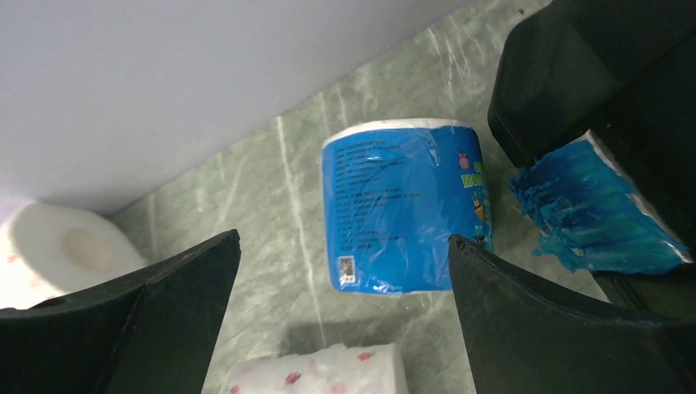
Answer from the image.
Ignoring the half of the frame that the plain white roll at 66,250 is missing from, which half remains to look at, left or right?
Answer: Left.
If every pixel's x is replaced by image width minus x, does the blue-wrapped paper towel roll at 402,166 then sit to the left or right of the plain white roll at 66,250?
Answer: Left.
